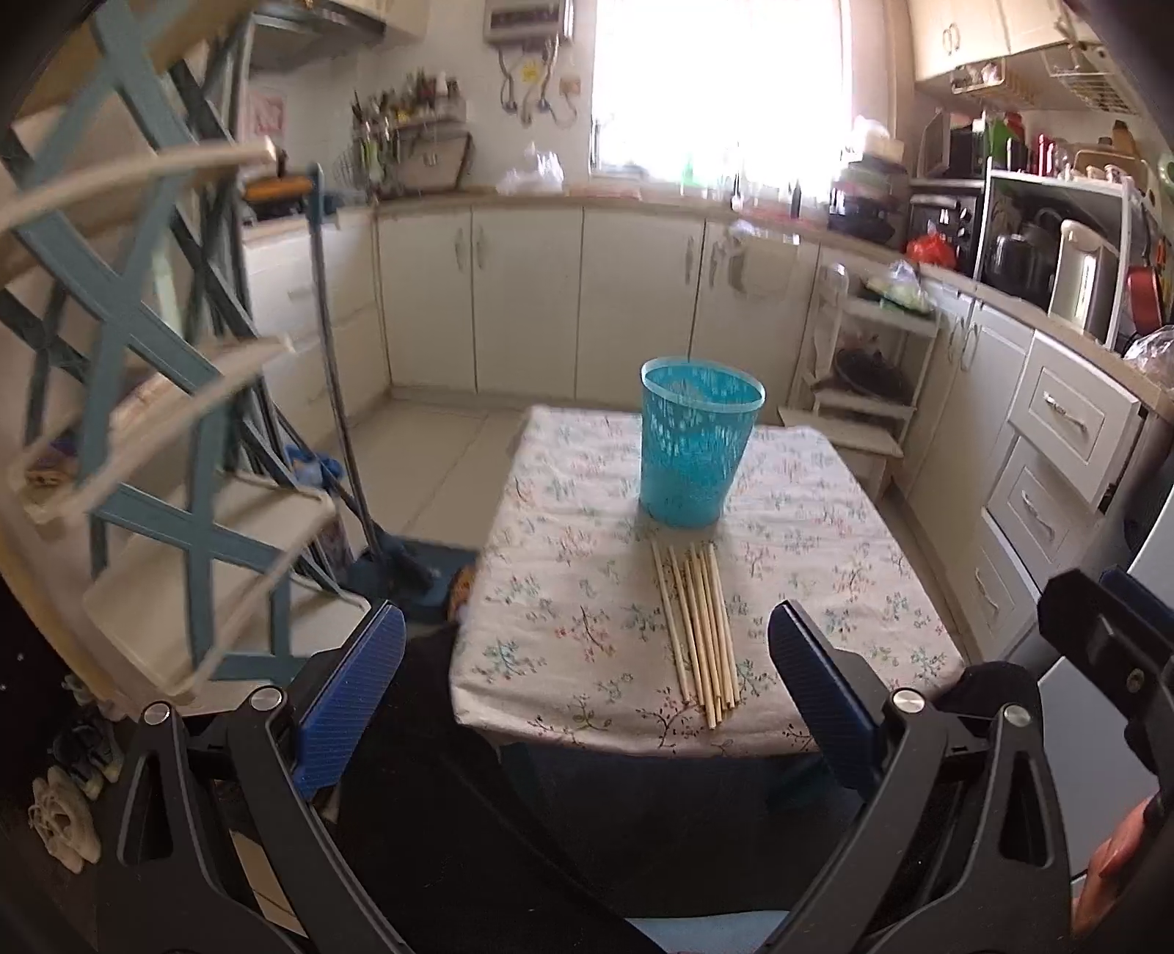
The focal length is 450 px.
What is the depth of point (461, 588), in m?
0.898
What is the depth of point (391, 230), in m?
1.316
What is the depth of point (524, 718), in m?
0.304
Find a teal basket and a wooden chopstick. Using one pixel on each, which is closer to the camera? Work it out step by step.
Teal basket: at (703, 409), depth: about 41.5 cm
Wooden chopstick: at (679, 657), depth: about 35.5 cm
Comparison: 35.5 < 41.5
Closer to the camera: wooden chopstick
